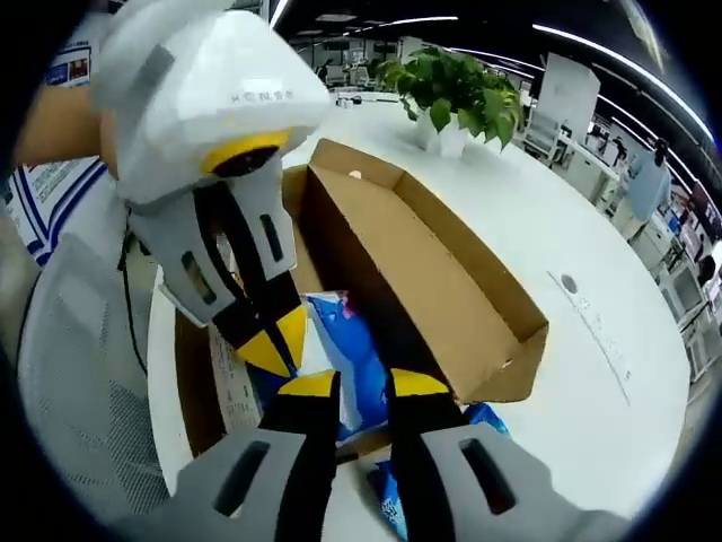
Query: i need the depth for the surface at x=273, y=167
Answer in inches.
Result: roughly 4.2 in
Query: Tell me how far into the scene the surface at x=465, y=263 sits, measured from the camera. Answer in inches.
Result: roughly 10.6 in
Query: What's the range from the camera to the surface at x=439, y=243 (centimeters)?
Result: roughly 28.7 cm
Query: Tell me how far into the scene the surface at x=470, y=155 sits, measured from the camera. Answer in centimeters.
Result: roughly 58.4 cm
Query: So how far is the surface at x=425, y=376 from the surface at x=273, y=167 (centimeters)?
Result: roughly 12.3 cm
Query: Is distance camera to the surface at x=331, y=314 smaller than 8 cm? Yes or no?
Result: no
